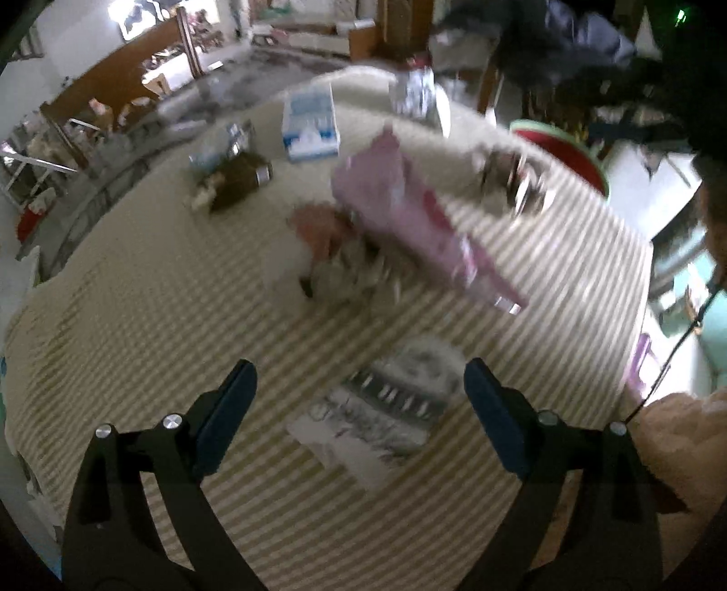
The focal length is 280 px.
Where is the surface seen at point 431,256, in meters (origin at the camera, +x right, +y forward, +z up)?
(0.034, 0.134, 0.014)

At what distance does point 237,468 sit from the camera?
0.459 feet

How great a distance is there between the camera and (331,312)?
185 millimetres

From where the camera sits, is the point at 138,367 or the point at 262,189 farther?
the point at 262,189

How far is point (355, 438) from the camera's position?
5.95 inches

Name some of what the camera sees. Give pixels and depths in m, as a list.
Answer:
- flattened grey packet (386,409): 0.158 m

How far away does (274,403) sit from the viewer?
160mm

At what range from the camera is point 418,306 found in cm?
18.6

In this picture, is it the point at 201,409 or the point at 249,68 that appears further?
the point at 249,68

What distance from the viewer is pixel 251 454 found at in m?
0.14

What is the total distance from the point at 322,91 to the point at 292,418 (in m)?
0.31

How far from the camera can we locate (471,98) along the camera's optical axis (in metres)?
1.63

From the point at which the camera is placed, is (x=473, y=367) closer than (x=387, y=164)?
Yes

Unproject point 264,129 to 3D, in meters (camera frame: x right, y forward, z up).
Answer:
(-0.115, 0.279, 0.183)

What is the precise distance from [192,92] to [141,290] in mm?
442

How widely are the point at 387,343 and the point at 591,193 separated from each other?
30.0 centimetres

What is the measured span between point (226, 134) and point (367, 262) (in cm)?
22.5

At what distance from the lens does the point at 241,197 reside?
0.23 meters
